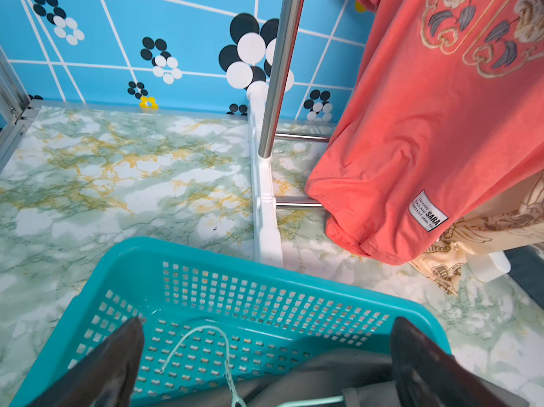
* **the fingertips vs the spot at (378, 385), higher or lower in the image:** higher
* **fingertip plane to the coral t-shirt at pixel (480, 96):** 0.250 m
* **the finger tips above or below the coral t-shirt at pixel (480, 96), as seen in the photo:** below
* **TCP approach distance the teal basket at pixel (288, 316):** 0.140 m
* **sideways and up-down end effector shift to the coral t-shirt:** right: 0.261 m, then up: 0.044 m
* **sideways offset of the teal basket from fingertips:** right: 0.032 m
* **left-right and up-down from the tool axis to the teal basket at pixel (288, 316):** right: 0.032 m, then down: 0.175 m
